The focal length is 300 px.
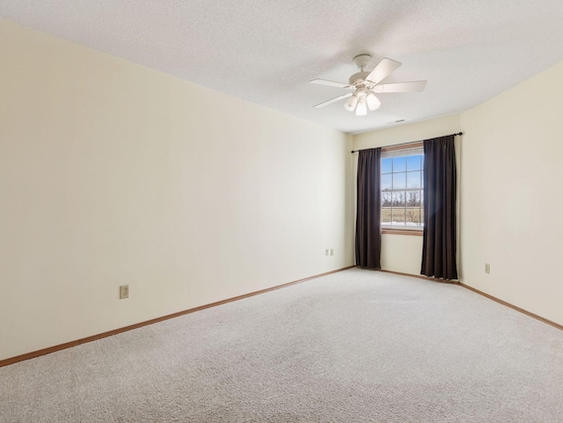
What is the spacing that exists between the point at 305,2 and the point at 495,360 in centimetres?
284

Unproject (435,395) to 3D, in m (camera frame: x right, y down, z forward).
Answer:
(0.92, 1.09, 1.79)

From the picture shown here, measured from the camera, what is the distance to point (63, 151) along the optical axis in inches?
94.8

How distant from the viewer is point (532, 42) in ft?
7.94

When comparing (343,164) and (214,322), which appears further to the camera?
(343,164)

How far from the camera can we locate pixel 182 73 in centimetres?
301

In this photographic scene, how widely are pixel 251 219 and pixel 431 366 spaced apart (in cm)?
243

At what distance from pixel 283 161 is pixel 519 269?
306cm

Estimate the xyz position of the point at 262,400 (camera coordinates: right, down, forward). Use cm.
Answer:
(-11, 110, 176)

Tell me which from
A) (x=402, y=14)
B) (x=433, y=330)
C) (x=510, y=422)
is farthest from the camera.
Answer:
(x=433, y=330)

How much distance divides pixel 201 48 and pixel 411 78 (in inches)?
81.9

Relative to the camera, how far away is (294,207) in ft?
14.4

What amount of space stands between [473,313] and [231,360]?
8.51 feet

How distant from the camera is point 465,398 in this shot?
1.76 metres

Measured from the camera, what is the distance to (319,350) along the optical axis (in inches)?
93.7

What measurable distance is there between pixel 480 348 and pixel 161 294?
2.85m

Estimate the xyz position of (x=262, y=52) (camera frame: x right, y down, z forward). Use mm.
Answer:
(-162, -1360, 2588)

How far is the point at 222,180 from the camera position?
11.5 ft

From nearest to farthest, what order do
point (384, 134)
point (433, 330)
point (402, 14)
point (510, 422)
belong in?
point (510, 422) → point (402, 14) → point (433, 330) → point (384, 134)

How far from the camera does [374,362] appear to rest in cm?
219

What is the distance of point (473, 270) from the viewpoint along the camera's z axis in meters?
4.10

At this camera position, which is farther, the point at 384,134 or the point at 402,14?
the point at 384,134

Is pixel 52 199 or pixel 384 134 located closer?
pixel 52 199
